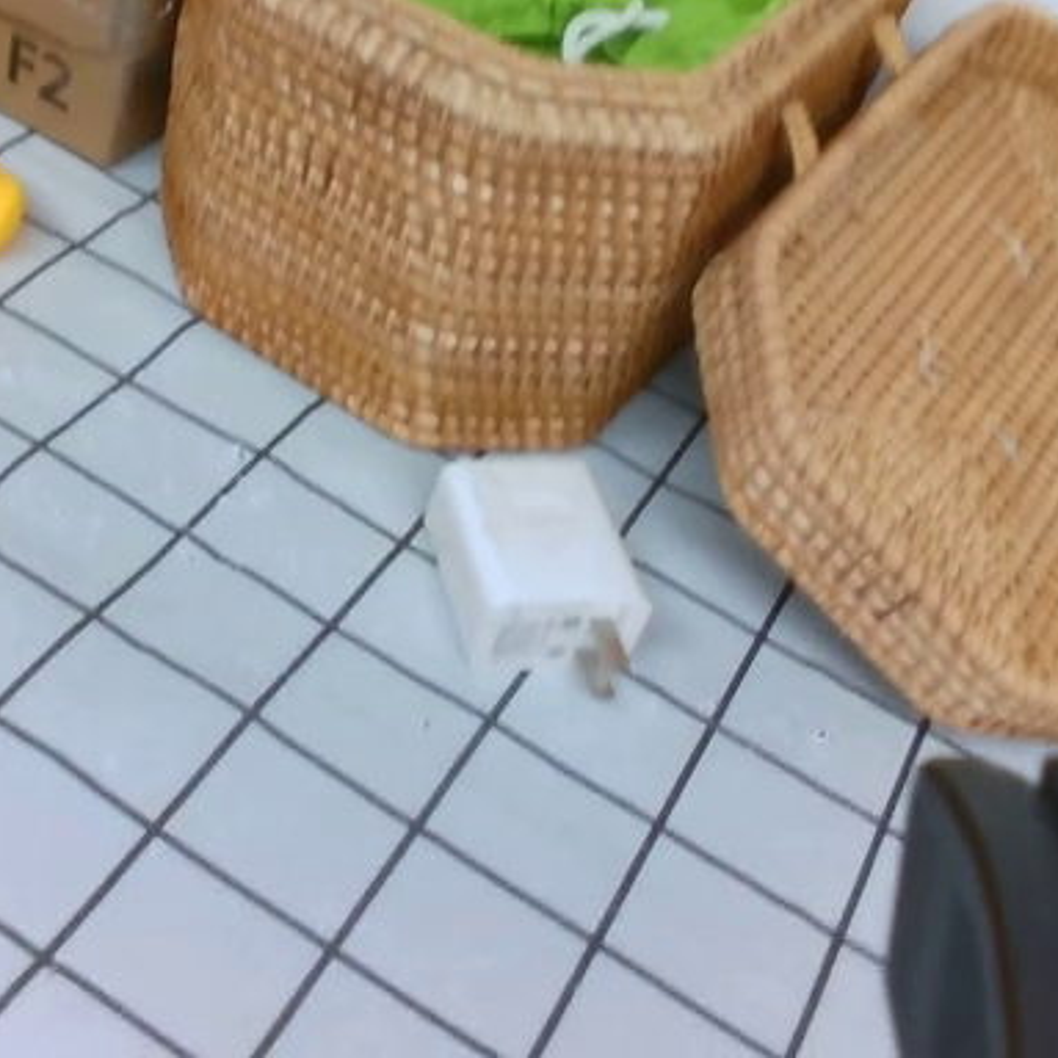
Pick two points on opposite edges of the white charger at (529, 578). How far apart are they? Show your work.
Real size ~ 4.8 cm
Endpoints: (452, 602), (624, 549)
Apparent size = sqrt((624 - 452)**2 + (602 - 549)**2) = 180 px
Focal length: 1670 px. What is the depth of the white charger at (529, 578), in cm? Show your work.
Depth = focal length * real size / apparent size = 1670 * 4.8 / 180 = 44.5 cm
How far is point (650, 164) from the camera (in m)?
0.440
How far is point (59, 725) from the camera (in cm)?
39.8
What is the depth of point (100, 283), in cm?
52.1
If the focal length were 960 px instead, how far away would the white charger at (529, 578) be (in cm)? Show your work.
Depth = focal length * real size / apparent size = 960 * 4.8 / 180 = 25.6 cm
